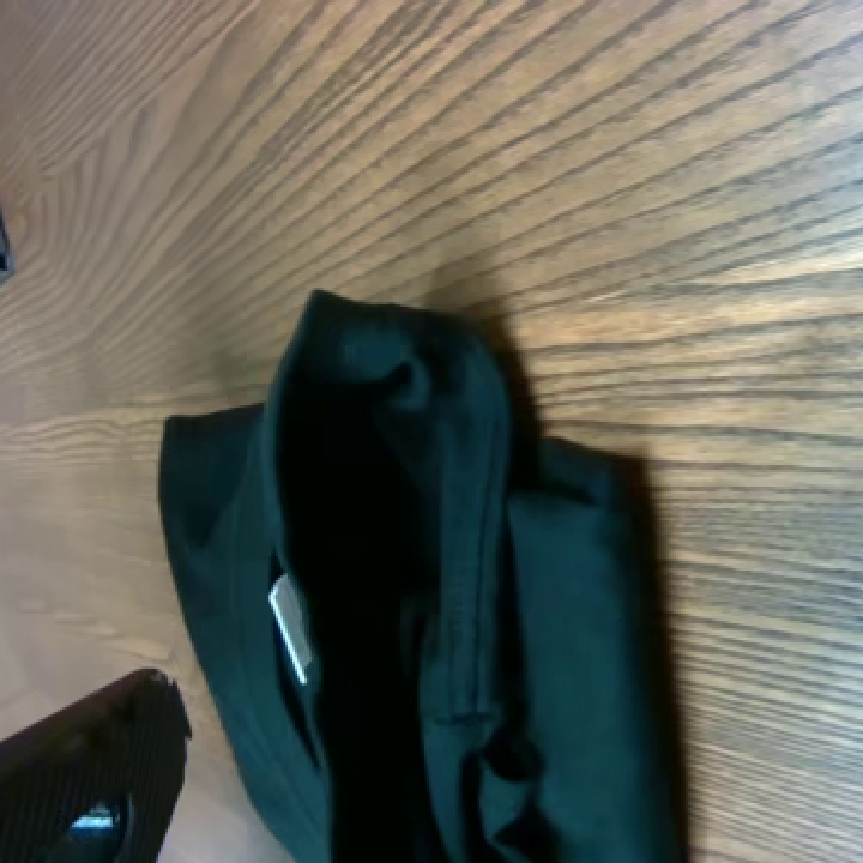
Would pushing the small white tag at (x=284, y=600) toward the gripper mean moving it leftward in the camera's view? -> No.
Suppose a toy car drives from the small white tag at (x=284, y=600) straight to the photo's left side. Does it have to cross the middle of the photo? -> No.
